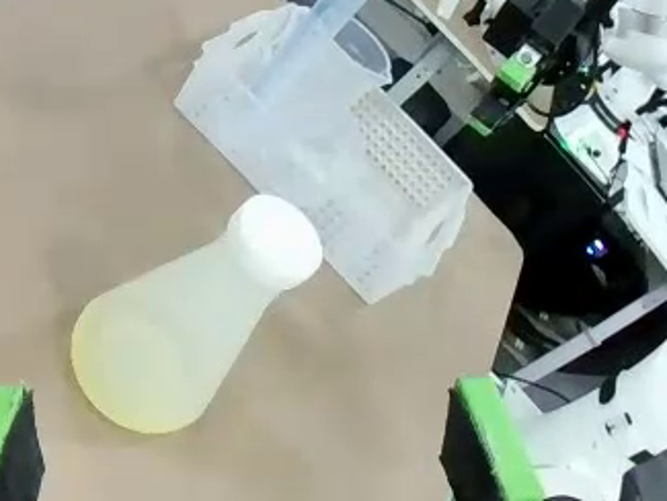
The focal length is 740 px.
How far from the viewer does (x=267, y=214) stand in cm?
38.5

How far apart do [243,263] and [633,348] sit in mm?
2177

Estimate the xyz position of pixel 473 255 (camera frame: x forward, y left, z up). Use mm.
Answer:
(888, -169, -7)

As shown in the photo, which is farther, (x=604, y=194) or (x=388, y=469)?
(x=604, y=194)

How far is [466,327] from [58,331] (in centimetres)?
46.0

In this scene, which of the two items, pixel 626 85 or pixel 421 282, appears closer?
pixel 421 282

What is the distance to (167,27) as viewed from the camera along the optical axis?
73.6 cm

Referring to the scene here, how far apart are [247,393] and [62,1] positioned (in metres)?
0.408

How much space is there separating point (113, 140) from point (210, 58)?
11.4 cm

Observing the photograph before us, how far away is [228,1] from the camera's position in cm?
85.5

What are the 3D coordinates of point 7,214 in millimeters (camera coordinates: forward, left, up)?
(479, 225, 23)

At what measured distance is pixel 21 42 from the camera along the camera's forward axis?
0.578 metres

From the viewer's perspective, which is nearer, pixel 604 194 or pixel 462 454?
pixel 462 454

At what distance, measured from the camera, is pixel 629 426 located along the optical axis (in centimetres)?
80.4

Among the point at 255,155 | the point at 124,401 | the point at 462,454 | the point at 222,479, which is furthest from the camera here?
the point at 255,155

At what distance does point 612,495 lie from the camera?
0.860 m

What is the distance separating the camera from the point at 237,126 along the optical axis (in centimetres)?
65.3

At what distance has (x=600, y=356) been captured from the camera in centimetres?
235.4

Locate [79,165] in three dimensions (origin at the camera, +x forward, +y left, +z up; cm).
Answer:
(55.0, 19.7, 6.5)

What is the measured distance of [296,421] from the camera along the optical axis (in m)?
0.556

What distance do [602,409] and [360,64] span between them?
1.595 feet

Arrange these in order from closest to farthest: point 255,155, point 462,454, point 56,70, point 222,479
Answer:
point 462,454
point 222,479
point 56,70
point 255,155

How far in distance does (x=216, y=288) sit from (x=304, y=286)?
264 mm
